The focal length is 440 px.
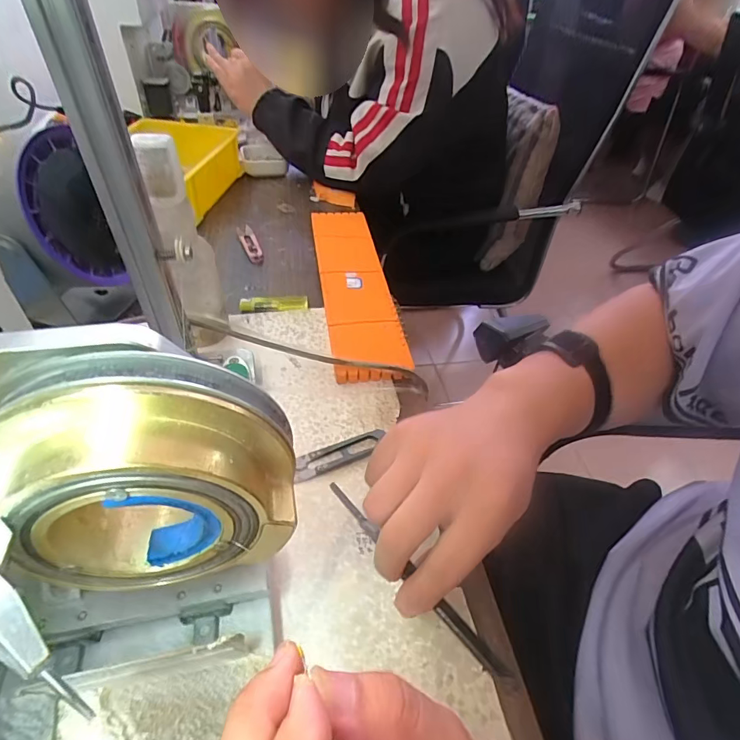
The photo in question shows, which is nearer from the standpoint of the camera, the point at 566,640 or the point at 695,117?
the point at 566,640

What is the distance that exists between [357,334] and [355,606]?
26.3 cm

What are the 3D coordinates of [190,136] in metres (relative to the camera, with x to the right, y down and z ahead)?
(-0.298, -0.388, 0.726)

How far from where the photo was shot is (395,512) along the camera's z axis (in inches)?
9.51

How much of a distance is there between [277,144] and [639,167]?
2.372 metres

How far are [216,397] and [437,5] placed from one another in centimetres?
61.4

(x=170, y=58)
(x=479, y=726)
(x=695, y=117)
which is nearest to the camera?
(x=479, y=726)

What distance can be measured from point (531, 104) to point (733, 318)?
29.10 inches

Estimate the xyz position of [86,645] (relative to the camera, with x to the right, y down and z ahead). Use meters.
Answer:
(-0.160, 0.156, 0.247)

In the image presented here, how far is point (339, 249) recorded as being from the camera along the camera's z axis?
0.583 m

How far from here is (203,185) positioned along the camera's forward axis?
2.325 feet

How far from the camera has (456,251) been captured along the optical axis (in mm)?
1013

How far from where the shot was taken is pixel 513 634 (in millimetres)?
391

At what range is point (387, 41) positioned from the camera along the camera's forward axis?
56.5 centimetres

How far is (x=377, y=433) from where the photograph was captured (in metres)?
0.389

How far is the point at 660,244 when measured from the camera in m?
1.673

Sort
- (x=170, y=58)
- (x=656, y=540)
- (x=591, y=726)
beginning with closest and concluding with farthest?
1. (x=591, y=726)
2. (x=656, y=540)
3. (x=170, y=58)

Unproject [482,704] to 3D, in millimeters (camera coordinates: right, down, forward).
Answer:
(66, 197, 258)

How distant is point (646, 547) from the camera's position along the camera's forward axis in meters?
0.350

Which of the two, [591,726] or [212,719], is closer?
[212,719]

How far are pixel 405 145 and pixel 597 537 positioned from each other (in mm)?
599

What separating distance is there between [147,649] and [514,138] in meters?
0.973

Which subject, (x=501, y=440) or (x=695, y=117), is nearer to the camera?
(x=501, y=440)
